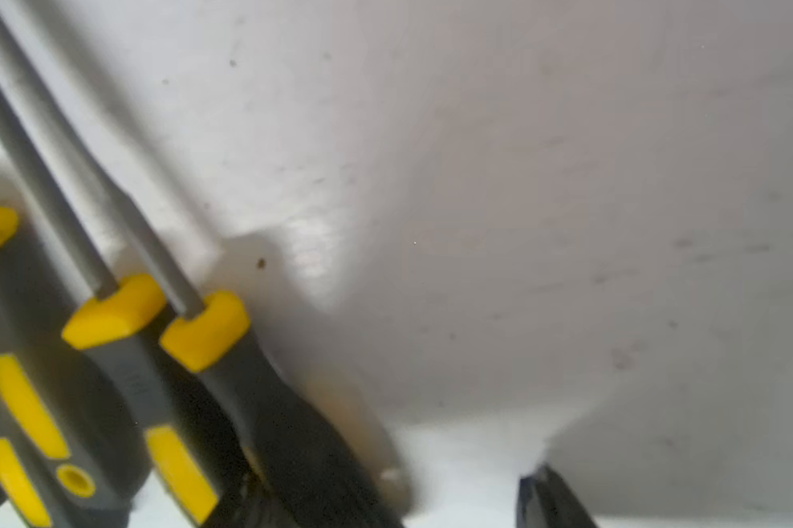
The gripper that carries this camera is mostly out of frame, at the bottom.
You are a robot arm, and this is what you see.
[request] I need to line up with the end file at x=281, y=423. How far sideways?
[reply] 1.9 centimetres to the left
